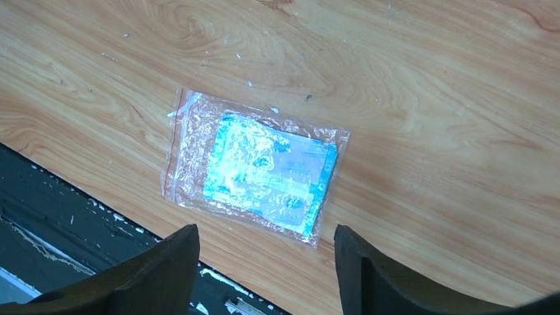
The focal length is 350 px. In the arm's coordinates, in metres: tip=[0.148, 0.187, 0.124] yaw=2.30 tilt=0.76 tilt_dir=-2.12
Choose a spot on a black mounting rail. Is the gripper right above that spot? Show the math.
Black mounting rail: at (60, 230)
Going straight down, the gripper lands at: (311, 194)
Gap right in the picture ≈ -0.236 m
Gap up in the picture ≈ -0.047 m
Picture right, in the arm's axes = (cos(yaw), sin(yaw)) = (cos(2.30), sin(2.30)) = (-0.666, 0.746)
Picture up, in the arm's axes = (-sin(yaw), cos(yaw)) = (-0.746, -0.666)
Move = gap right × picture right + gap up × picture up = -0.236 × (-0.666, 0.746) + (-0.047) × (-0.746, -0.666) = (0.192, -0.145) m
Goal = tip + move = (0.148, 0.187) + (0.192, -0.145) = (0.340, 0.042) m
Distance to move = √(0.192² + (-0.145)²) = 0.241 m
Lined up (within 0.02 m)? 0.241 ≥ 0.02, so no
